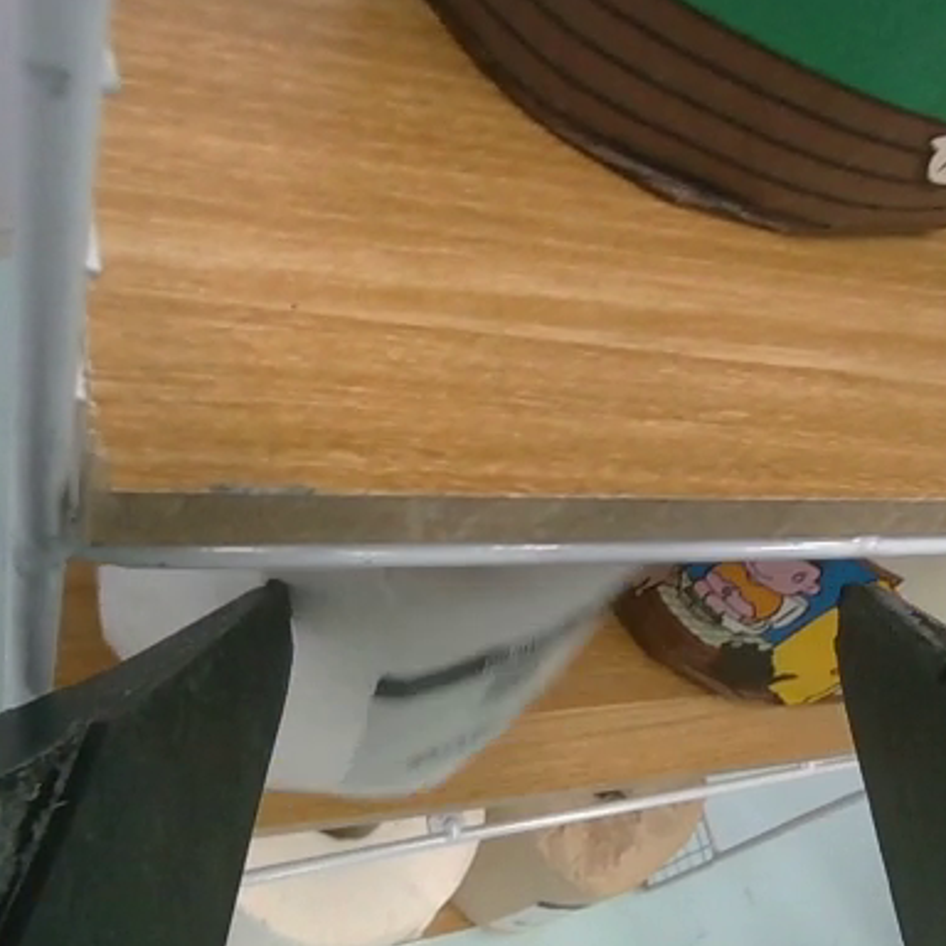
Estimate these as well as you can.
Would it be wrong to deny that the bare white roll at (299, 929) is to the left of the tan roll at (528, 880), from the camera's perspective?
yes
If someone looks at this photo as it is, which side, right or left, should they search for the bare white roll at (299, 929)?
left
